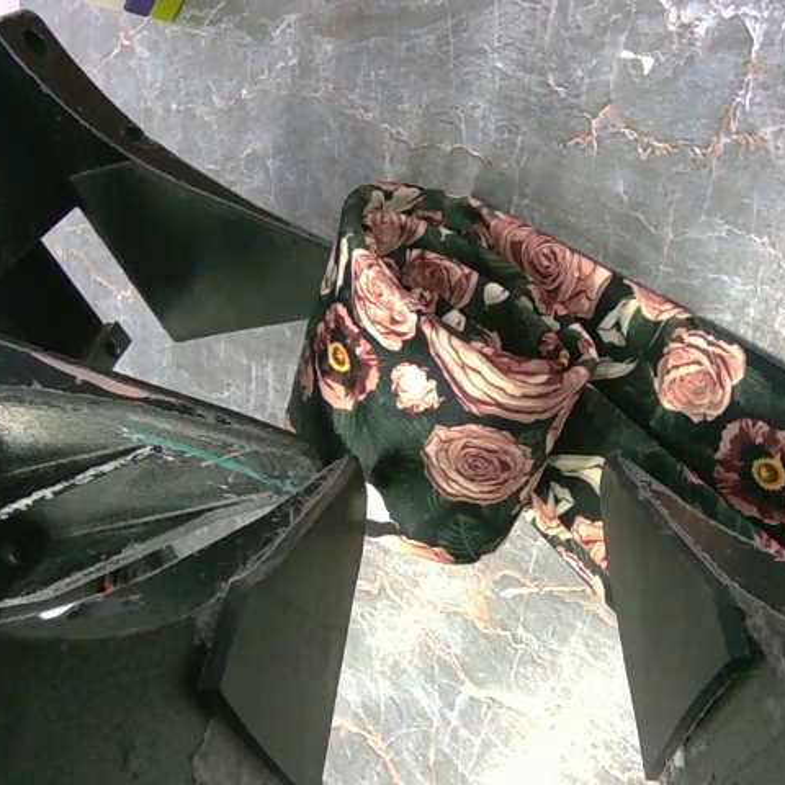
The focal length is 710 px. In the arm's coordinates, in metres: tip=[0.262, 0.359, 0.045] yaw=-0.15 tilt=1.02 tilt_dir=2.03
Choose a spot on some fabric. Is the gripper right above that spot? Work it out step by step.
Fabric: at (499, 367)
Going straight down, the gripper lands at: (481, 474)
Gap right in the image ≈ 0.011 m
Gap up in the image ≈ 0.023 m
Image right, in the arm's axes = (cos(yaw), sin(yaw)) = (cos(-0.15), sin(-0.15)) = (0.989, -0.149)
Image up, in the arm's axes = (-sin(yaw), cos(yaw)) = (0.149, 0.989)
Move = gap right × image right + gap up × image up = 0.011 × (0.989, -0.149) + 0.023 × (0.149, 0.989) = (0.014, 0.021) m
Target = tip + move = (0.262, 0.359) + (0.014, 0.021) = (0.276, 0.380) m
Distance to move = √(0.014² + 0.021²) = 0.025 m
Lined up (within 0.02 m)? 0.025 ≥ 0.02, so no
